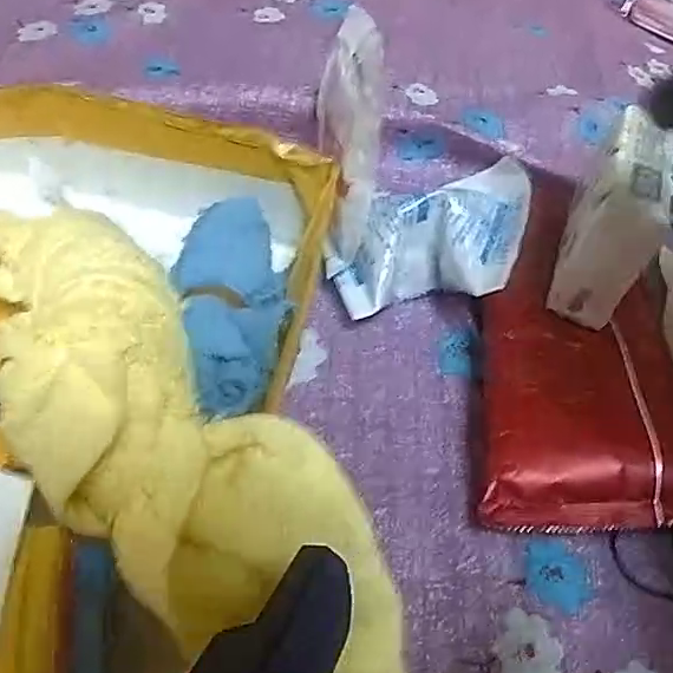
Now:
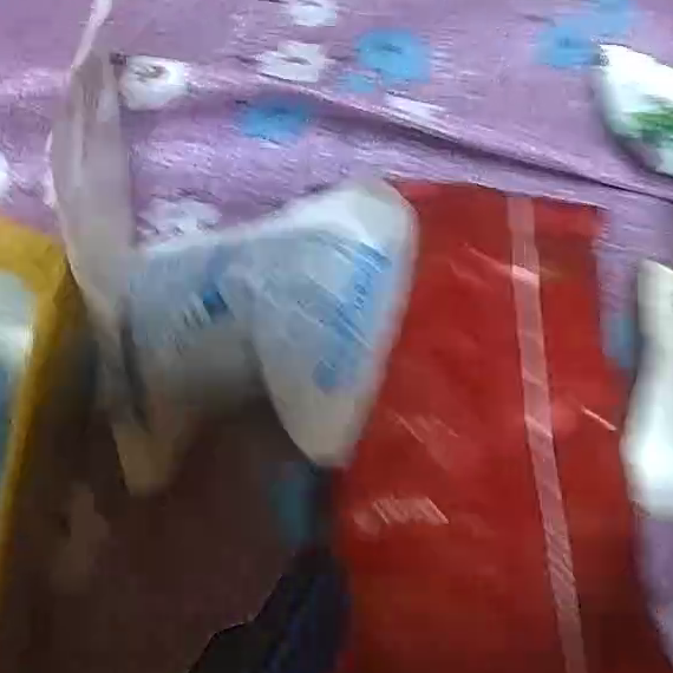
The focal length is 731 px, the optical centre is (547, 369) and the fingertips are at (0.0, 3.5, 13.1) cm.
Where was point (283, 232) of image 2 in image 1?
[445, 191]
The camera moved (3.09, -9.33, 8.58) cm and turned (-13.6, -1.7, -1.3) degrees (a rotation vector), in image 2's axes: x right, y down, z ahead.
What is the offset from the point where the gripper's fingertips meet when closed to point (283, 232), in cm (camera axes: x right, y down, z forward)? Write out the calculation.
Match in image 1: (445, 191)
Lens distortion: noticeable, but triangulation still works here
Corrected for the turn = (445, 191) rotated by (13.6, 1.7, 1.3) degrees = (465, -9)
Parallax in y = -9 - 232 = -241 px
Pixels from centre = -9 - 369 = -378 px
Depth = (focal length * move down - pixels from centre * move ahead) / parallax = (731 * (-9.33) - (-378) * 8.58) / (-241) = (-6820.23 - (-3243.24)) / (-241) = -3576.99 / (-241) = 14.8 cm
Right of the camera ~ -5.7 cm
Down from the camera ~ -3.0 cm
From the fingertips = (right, down, depth) - fingertips = (-5.7, -3.0, 14.8) - (0.0, 3.5, 13.1) = (-5.7, -6.5, 1.7) cm
Between the fingers? no
